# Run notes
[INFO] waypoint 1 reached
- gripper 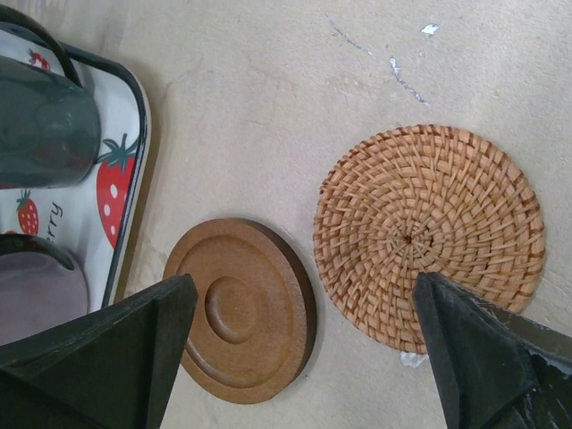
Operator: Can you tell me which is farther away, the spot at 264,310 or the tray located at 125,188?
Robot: the tray located at 125,188
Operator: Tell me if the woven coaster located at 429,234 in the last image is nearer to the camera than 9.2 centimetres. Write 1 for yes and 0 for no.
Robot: 0
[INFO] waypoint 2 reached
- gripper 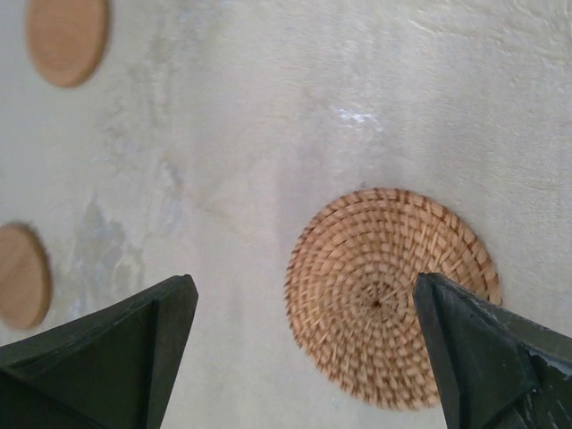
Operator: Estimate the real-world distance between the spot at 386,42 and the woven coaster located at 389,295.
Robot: roughly 12.2 centimetres
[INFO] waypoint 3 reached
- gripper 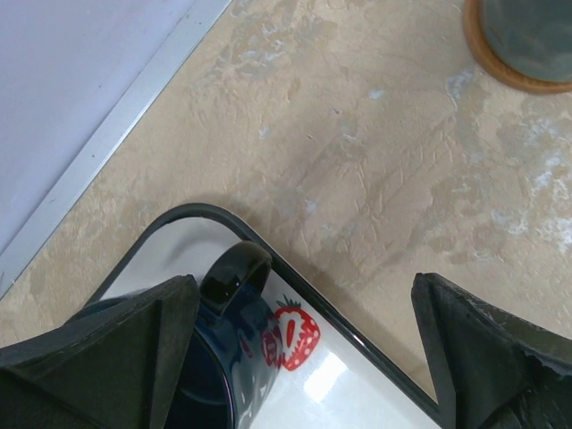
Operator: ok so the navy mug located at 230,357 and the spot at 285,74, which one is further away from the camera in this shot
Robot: the spot at 285,74
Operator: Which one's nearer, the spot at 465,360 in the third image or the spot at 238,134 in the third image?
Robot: the spot at 465,360 in the third image
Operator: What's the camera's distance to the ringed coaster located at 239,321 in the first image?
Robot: roughly 23.2 centimetres
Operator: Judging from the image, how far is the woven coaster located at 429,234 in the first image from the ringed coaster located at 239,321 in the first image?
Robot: roughly 12.4 centimetres
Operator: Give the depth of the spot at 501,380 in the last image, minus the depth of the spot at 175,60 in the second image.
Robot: -17.3 centimetres
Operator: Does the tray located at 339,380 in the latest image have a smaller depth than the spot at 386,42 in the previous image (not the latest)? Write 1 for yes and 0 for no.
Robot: 0
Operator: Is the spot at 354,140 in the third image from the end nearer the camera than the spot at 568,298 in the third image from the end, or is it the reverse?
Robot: the spot at 568,298 in the third image from the end
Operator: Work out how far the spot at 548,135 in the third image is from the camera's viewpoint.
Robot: roughly 19.4 centimetres
